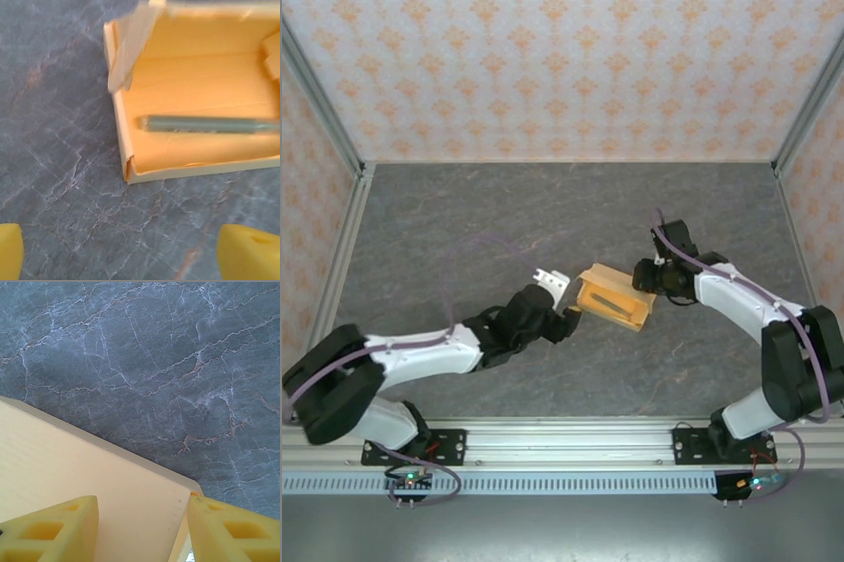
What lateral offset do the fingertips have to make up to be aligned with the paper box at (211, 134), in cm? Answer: Right 6.6 cm
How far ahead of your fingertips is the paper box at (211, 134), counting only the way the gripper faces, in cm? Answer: 12.4 cm
